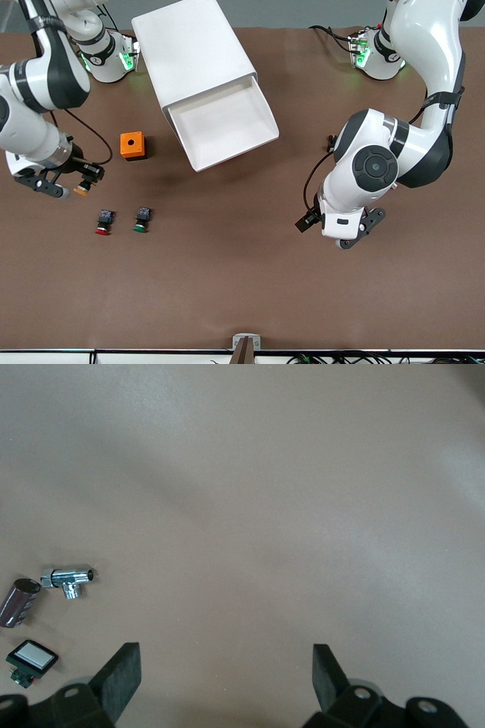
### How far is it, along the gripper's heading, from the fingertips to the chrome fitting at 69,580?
20.3 centimetres.

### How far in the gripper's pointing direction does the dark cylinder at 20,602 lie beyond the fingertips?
20.3 centimetres.

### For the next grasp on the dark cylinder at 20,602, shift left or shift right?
Left.

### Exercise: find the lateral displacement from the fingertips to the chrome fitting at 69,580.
Left by 21.0 centimetres.

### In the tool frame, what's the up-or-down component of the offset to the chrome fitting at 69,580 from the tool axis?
Up by 0.5 centimetres.

